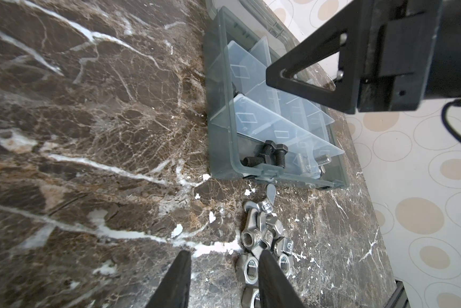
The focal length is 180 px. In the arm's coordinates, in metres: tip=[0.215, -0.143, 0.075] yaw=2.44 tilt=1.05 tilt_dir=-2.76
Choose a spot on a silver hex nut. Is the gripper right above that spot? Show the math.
Silver hex nut: pixel (246, 268)
Where the gripper would land: (165, 256)
Gap right in the image ~ 0.080 m
Gap up in the image ~ -0.013 m
Image right, in the arm's axes = (cos(yaw), sin(yaw)) = (cos(2.44), sin(2.44)) = (-0.764, 0.645)
Image up, in the arm's axes = (-sin(yaw), cos(yaw)) = (-0.645, -0.764)
Move = gap right * image right + gap up * image up = 0.080 * (-0.764, 0.645) + (-0.013) * (-0.645, -0.764) = (-0.053, 0.062) m
Target = tip + move = (0.215, -0.143) + (-0.053, 0.062) = (0.162, -0.081) m
Distance to move = sqrt((-0.053)**2 + 0.062**2) = 0.082 m
Lined up (within 0.02 m)? 0.082 >= 0.02, so no
